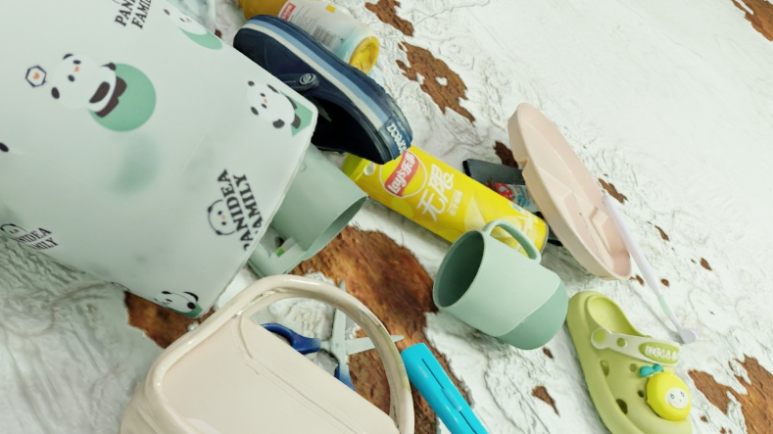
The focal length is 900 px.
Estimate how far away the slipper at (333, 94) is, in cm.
88.2
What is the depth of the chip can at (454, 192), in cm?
92.3
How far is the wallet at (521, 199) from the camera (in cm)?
103.2
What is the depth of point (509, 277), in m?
0.82
